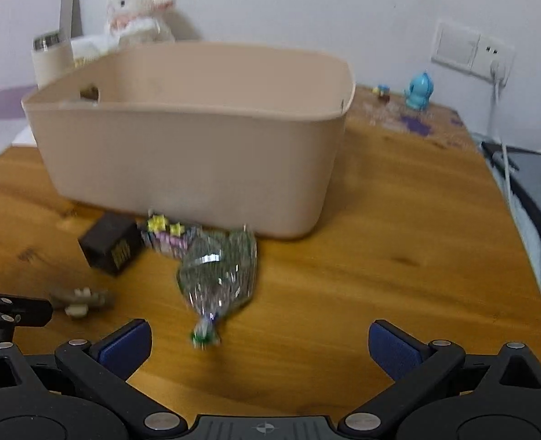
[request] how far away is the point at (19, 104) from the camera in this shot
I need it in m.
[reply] around 0.685 meters
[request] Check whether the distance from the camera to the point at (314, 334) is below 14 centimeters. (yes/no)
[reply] no
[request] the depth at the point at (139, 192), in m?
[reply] around 0.267 meters
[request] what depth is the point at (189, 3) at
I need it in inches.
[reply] around 23.1 inches
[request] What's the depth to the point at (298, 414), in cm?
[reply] around 18.0 centimeters
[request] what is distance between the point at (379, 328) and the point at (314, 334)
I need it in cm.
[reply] around 11.1 centimeters
